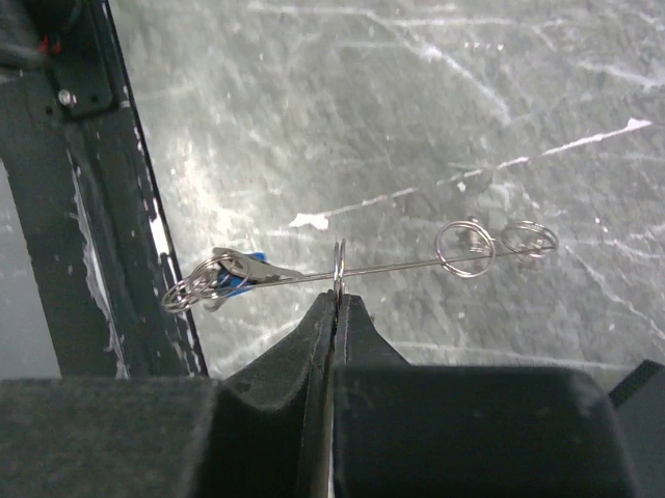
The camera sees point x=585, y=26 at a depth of 15.0 inches.
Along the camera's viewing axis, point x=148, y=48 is 15.9 inches out.
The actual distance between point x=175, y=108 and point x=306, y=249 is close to 6.7 inches.
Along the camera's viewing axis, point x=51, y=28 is 15.3 inches out.
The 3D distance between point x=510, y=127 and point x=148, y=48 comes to 12.8 inches.
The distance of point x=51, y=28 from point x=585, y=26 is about 18.1 inches.
